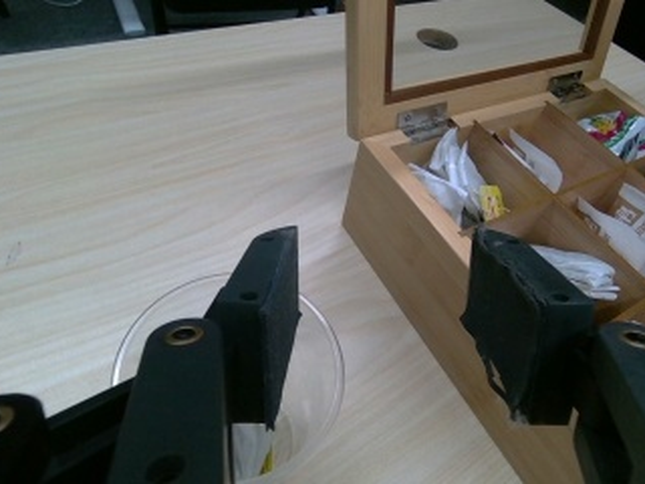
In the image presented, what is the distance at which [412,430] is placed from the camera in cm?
22.1

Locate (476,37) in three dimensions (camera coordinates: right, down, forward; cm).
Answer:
(9.7, -12.9, 27.0)

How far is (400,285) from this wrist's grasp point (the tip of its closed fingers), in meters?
0.149

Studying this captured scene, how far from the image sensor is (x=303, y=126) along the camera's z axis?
36.7 cm

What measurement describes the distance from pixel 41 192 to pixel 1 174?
0.033 m

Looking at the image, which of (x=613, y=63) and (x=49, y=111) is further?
(x=613, y=63)

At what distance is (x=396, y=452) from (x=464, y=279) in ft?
0.305

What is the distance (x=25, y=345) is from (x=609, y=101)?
412 mm

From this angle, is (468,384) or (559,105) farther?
(559,105)

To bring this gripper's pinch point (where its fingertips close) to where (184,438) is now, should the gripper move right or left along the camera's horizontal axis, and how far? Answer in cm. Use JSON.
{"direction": "left", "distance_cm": 3.3}

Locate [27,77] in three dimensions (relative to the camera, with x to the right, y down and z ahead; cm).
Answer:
(-23.9, -13.3, 36.7)

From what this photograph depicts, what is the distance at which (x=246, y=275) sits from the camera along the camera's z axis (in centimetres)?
8.5

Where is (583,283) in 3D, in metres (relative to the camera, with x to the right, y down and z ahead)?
(0.124, 0.020, 0.200)

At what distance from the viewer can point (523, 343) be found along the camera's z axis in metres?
0.077

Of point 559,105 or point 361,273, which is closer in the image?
point 361,273

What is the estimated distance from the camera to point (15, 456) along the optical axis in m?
0.054

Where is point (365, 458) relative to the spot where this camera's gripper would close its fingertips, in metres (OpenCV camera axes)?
(0.005, 0.098, 0.099)

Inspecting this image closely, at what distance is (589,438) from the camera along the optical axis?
6.6 cm

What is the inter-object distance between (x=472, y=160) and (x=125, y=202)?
228 millimetres

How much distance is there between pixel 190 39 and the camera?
432 mm

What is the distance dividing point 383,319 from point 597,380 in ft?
0.646

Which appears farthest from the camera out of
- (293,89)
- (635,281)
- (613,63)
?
(613,63)

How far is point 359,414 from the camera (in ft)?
0.736

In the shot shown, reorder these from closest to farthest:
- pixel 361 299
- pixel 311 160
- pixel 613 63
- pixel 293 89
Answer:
pixel 361 299 < pixel 311 160 < pixel 293 89 < pixel 613 63

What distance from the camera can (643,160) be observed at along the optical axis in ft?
0.884

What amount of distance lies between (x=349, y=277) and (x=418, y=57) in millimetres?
140

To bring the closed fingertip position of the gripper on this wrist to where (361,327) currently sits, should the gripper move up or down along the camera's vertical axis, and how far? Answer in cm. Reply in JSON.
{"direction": "down", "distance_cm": 4.3}
